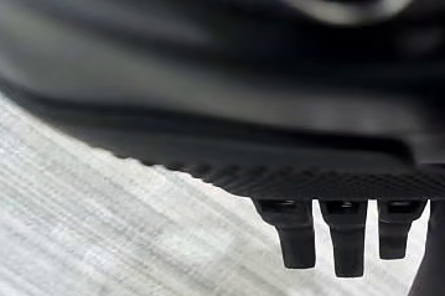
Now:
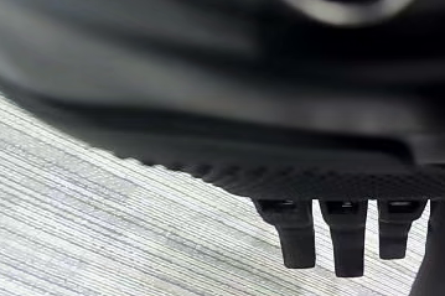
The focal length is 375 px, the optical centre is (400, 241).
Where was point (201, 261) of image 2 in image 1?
out of view
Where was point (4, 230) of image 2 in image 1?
[31, 249]
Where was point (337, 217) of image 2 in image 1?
on the gripper
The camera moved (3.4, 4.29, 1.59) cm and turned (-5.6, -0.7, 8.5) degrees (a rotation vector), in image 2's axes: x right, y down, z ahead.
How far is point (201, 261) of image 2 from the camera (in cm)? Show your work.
In image 1: out of view, so can't triangulate
Depth ≈ 50.7 cm
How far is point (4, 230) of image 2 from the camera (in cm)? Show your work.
In image 1: (31, 249)
Lens distortion: too large to triangulate
Depth ≈ 43.2 cm
